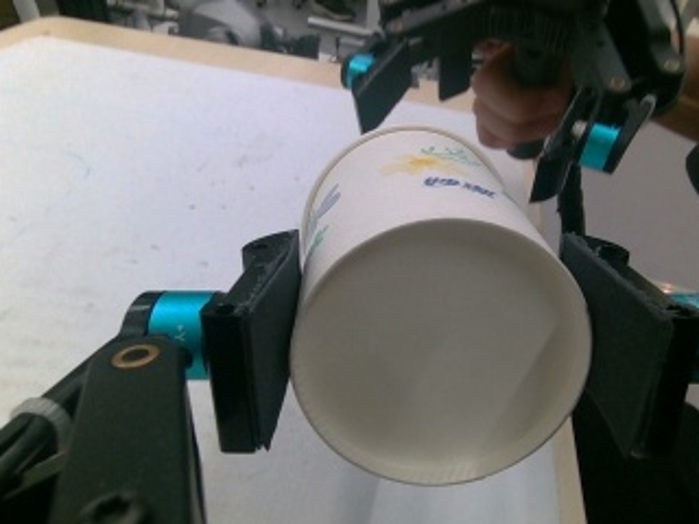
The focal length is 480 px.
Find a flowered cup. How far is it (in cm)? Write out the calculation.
Pixel: (437, 328)
Endpoints: (299, 296), (589, 318)
Size in pixels = sqrt((589 - 299)^2 + (318 - 296)^2) = 291 px
Actual size: about 5.0 cm
Depth = focal length * actual size / size in pixels = 480 * 5.0 / 291 = 8.2 cm
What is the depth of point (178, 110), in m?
0.400
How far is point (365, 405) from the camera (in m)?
0.086
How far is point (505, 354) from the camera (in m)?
0.085
